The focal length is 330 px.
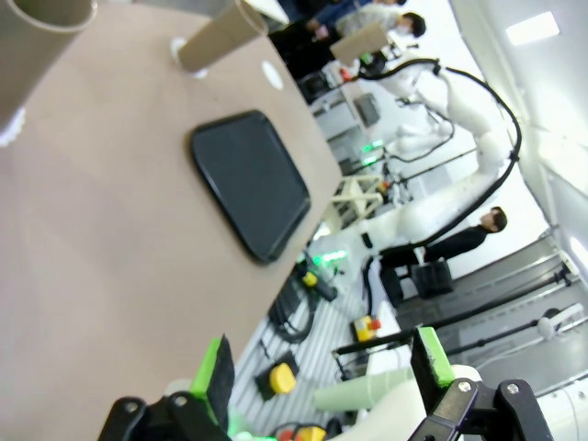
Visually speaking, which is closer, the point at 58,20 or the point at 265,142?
the point at 58,20

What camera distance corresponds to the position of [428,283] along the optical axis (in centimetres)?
326.7

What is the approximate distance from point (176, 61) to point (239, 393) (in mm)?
641

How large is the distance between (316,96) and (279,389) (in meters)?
2.920

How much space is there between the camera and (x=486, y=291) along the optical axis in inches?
140.50

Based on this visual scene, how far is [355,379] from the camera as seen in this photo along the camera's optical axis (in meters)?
0.771

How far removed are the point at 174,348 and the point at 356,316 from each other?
0.986 meters

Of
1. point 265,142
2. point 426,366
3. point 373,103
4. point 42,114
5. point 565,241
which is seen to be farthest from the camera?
point 565,241

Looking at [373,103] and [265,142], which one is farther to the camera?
[373,103]

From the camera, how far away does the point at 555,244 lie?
3.491 metres

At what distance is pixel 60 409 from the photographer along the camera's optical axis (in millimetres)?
209

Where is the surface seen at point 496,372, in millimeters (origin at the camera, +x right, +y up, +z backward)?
(2033, -1473, -2719)

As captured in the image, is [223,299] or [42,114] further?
[223,299]

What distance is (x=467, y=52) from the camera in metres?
3.074

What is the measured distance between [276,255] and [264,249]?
0.024m

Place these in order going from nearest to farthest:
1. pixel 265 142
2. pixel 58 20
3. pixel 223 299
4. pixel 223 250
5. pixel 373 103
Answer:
pixel 58 20 < pixel 223 299 < pixel 223 250 < pixel 265 142 < pixel 373 103

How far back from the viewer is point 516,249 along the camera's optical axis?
12.240ft

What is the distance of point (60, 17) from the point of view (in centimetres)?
19.4

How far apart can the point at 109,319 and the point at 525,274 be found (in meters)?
4.450

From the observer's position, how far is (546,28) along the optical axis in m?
1.827

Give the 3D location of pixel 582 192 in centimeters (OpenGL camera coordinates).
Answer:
(316.2, 36.7, -269.5)

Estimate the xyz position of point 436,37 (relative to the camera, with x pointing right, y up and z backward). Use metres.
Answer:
(1.560, 2.061, -3.040)

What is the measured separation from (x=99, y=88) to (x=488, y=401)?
1.626 feet
